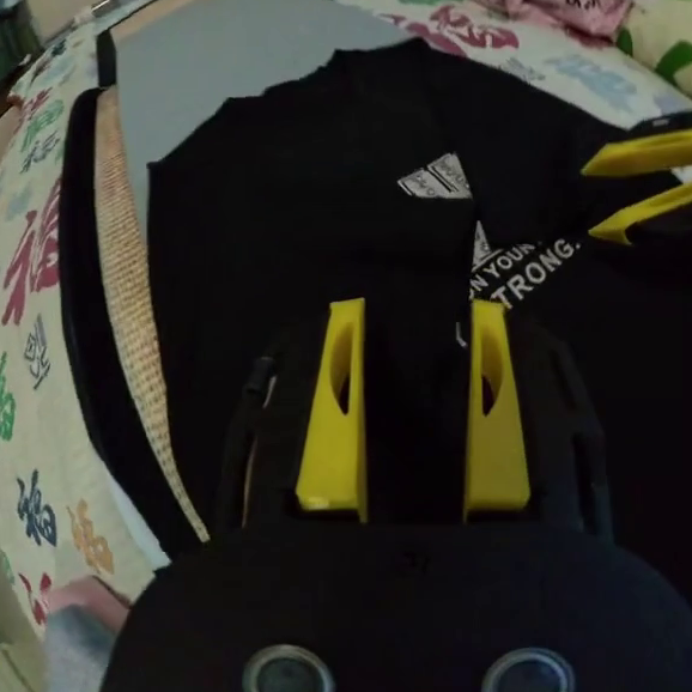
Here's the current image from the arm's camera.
Q: Not the pixel distance, the real one: how far is the grey board located at <211, 56> from the black t-shirt located at <320, 189>? Use mm. Number only.
A: 452
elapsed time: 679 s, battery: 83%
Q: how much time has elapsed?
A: the elapsed time is 679 s.
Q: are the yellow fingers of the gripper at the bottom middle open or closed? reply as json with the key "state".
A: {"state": "open"}
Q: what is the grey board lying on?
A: the fabric with colorful characters
Q: the grey board located at <211, 56> vs pixel <314, 178>, which is further away
A: grey board located at <211, 56>
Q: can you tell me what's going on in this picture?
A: a gripper with yellow fingers is held over a black shirt with white printing, laid out on a board on top of a bed-like surface covered in colorful chinese characters, with another yellow-fingered gripper at the right.
